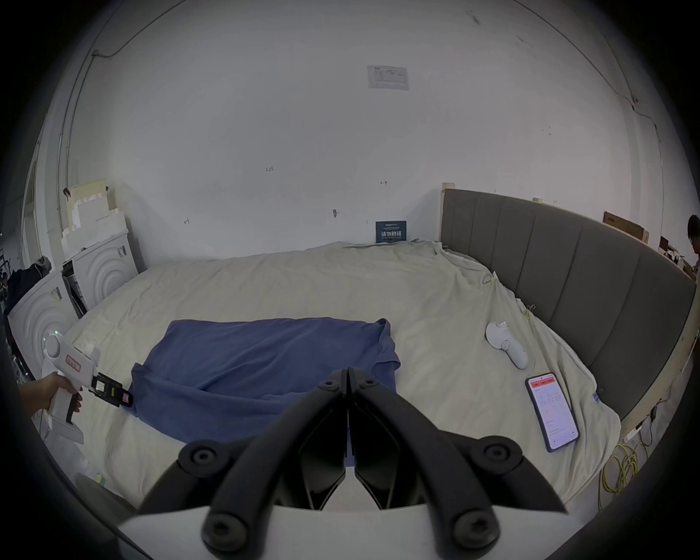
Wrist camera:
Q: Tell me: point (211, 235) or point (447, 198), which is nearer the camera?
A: point (447, 198)
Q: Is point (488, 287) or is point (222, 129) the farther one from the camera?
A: point (222, 129)
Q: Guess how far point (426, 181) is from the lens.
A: 1024 mm
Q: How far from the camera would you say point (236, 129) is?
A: 840 mm
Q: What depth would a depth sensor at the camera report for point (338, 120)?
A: 871 mm
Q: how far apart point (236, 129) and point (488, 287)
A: 1406 mm
